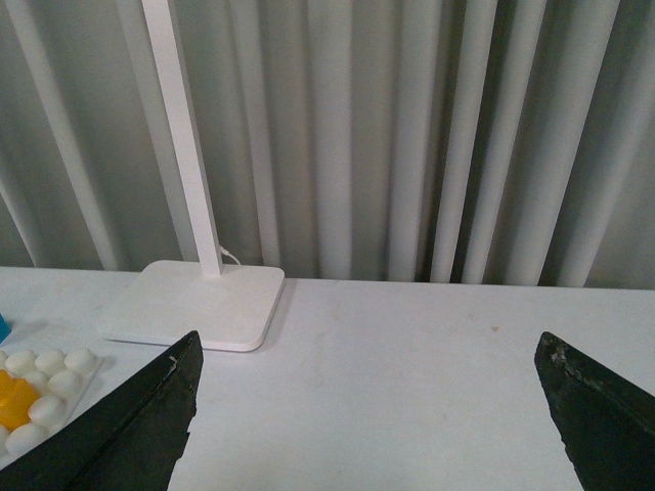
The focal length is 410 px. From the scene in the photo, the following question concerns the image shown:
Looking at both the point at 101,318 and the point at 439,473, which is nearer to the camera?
the point at 439,473

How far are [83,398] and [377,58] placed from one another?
19.31 inches

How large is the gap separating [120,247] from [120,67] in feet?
0.894

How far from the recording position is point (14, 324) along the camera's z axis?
0.508 meters

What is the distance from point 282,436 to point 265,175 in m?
0.327

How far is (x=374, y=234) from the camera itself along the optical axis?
23.71 inches

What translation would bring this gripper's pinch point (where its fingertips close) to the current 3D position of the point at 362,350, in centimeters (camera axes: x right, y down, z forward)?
(3.2, 9.0, 36.1)

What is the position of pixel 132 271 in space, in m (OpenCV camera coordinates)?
(-0.325, 0.035, 0.676)

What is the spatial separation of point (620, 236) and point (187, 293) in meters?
0.602

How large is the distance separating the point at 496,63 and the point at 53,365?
1.920ft

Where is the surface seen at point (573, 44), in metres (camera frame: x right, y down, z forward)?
(0.263, -0.221, 0.432)

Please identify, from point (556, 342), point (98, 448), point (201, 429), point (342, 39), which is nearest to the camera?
point (98, 448)

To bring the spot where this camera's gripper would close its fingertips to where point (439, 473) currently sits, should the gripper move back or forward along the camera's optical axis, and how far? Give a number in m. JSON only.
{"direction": "forward", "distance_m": 0.236}

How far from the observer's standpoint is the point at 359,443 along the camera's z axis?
0.362m

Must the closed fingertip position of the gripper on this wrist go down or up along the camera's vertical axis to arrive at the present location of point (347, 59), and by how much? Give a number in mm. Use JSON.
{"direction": "up", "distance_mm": 243}

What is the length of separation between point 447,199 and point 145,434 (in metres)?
0.510

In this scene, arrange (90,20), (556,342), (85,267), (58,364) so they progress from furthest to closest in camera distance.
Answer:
(85,267), (90,20), (58,364), (556,342)

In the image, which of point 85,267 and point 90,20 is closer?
point 90,20

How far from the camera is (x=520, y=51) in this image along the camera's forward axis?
1.444ft

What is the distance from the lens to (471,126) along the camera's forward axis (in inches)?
19.13

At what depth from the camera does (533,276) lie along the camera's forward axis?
57.3cm

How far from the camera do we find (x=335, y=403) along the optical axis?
1.311 ft

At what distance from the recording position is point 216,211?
2.004 feet

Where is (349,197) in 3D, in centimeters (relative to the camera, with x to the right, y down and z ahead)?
(2.9, -7.2, 55.9)

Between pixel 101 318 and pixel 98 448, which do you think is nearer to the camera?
pixel 98 448

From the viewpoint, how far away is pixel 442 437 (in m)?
0.365

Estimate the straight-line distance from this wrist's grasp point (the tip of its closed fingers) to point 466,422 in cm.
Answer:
33.2
